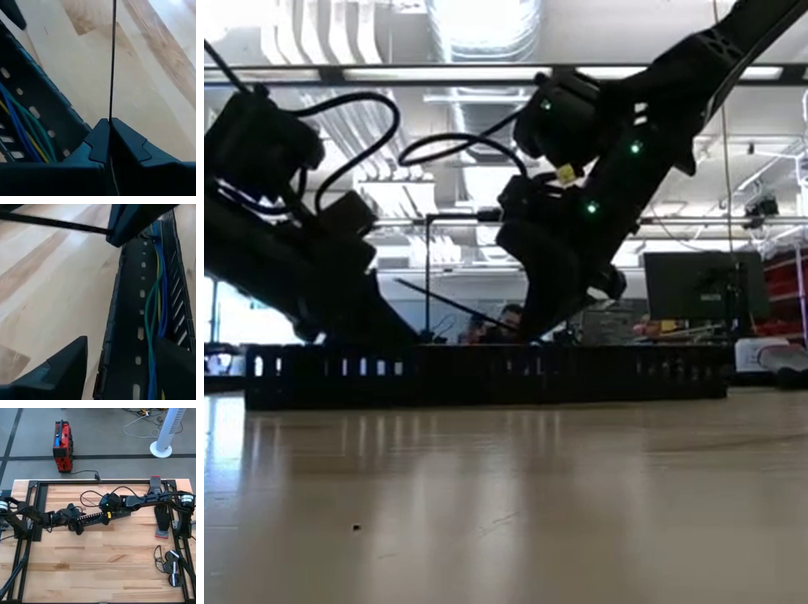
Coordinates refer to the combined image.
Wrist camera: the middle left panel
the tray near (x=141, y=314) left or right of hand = right
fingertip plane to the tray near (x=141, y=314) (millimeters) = 48
